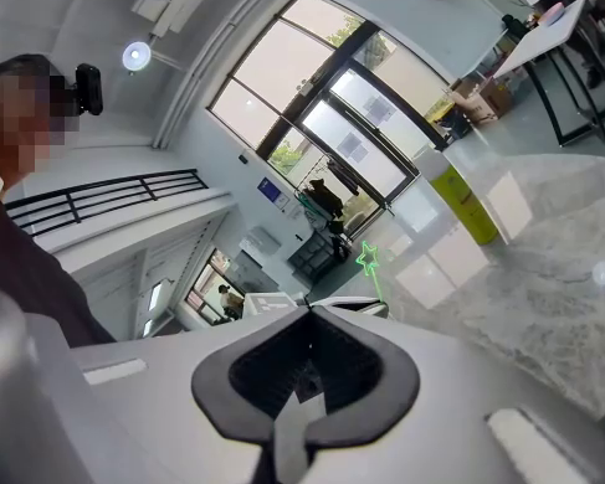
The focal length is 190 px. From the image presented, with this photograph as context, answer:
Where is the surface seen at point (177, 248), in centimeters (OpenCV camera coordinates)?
(-259.8, 20.3, 354.5)

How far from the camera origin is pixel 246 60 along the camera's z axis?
2706 millimetres

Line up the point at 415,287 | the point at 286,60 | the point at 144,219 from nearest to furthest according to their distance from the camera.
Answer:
the point at 415,287 < the point at 144,219 < the point at 286,60

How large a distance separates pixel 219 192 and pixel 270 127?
1600mm

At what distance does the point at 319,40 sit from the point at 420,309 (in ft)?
13.88

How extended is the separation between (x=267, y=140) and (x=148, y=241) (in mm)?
2617

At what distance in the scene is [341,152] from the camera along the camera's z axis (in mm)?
3057

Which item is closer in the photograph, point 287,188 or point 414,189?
point 414,189

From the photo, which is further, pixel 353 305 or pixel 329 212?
pixel 329 212

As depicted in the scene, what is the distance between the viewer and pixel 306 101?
278.5 centimetres

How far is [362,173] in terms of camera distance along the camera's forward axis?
3106 mm

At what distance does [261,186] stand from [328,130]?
63.68 inches

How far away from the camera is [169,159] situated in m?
3.34

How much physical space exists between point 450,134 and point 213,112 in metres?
4.72

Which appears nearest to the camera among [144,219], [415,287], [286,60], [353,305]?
[353,305]

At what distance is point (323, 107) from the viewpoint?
2.81 m

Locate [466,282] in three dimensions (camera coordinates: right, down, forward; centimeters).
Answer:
(31.1, 8.8, 29.0)

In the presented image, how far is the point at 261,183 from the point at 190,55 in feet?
10.50

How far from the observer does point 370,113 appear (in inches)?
104.55

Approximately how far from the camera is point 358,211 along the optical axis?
336.8cm

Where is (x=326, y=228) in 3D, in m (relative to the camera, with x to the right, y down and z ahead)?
(0.415, -0.226, 3.273)

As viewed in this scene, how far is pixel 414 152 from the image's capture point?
8.901ft
